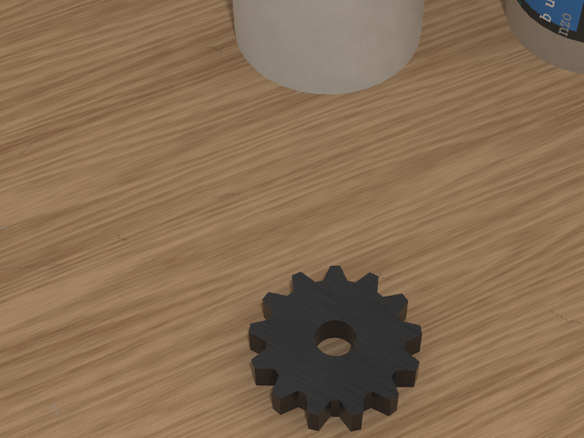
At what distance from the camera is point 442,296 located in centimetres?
36.3

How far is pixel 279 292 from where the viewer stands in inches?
14.36

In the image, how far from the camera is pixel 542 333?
0.355 meters

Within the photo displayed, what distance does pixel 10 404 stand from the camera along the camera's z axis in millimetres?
343

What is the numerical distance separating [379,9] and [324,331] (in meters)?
0.110

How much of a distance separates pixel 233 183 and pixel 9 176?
0.075 meters

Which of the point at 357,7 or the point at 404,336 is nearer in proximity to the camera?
the point at 404,336

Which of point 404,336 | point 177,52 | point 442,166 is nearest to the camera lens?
point 404,336

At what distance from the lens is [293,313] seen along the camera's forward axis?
13.71 inches

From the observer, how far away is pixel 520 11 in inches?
16.47

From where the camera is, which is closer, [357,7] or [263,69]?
[357,7]

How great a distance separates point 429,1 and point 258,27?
0.076 meters

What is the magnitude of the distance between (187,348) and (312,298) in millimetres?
40

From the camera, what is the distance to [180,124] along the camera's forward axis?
40.6 cm

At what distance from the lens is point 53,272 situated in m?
0.370

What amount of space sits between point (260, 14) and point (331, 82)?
0.035 m

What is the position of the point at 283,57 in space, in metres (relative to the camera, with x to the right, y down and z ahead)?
(-0.003, -0.055, 0.404)

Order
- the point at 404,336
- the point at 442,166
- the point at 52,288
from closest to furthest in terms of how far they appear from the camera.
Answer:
the point at 404,336 < the point at 52,288 < the point at 442,166

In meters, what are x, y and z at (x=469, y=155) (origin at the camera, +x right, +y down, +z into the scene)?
(0.060, -0.022, 0.396)

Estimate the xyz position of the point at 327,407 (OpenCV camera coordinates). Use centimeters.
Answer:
(1.0, 5.3, 33.2)

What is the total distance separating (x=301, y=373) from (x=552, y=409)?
0.240ft

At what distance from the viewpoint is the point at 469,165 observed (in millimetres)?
393
